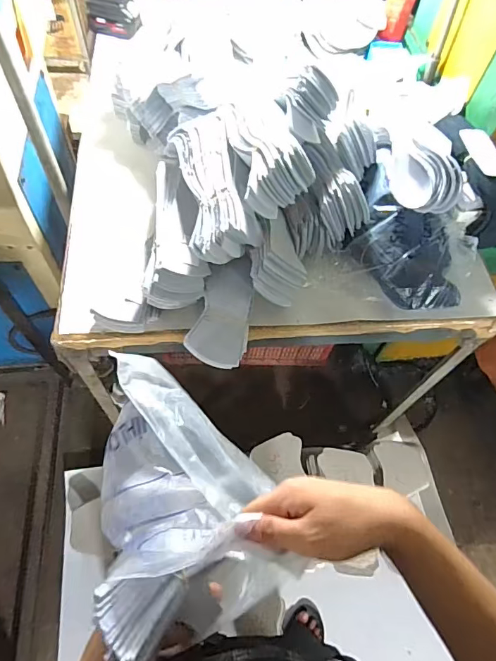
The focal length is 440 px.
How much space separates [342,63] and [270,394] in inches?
41.52

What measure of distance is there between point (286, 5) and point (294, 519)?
1219mm

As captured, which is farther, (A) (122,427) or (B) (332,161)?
(B) (332,161)

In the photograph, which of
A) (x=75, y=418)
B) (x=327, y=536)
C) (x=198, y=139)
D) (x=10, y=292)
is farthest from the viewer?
(x=75, y=418)

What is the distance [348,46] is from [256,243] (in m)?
0.761

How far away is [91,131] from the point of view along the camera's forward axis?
89.6 cm

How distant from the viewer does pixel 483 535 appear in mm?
1460

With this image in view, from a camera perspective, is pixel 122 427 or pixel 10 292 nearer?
pixel 122 427

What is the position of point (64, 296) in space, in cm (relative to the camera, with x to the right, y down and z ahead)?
(-28.1, -5.3, 67.7)

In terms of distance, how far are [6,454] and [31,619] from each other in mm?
502

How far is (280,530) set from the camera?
35.4cm

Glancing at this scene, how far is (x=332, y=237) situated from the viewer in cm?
68.5

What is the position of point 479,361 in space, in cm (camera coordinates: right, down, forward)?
(73.1, 9.7, 140.1)

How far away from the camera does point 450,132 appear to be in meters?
0.775

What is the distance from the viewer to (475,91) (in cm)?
84.4

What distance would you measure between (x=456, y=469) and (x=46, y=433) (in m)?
1.338

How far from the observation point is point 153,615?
1.300 ft

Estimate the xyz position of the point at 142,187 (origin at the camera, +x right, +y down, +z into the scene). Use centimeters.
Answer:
(-20.0, -27.2, 83.0)

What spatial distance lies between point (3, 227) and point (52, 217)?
0.416 feet

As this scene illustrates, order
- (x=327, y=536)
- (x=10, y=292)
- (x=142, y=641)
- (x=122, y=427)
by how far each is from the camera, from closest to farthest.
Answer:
(x=327, y=536) < (x=142, y=641) < (x=122, y=427) < (x=10, y=292)

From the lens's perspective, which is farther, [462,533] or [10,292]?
[462,533]

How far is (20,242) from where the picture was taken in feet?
3.044

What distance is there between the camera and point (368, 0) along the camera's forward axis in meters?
1.111
